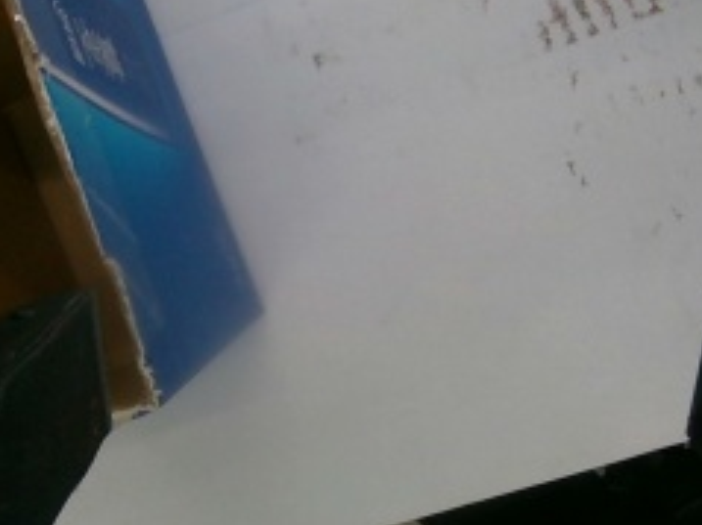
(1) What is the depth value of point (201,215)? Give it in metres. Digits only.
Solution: 0.297
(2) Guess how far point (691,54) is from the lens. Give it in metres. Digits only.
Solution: 0.330
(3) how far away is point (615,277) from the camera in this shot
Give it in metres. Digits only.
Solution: 0.343
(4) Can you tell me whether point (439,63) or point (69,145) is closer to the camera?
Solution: point (69,145)
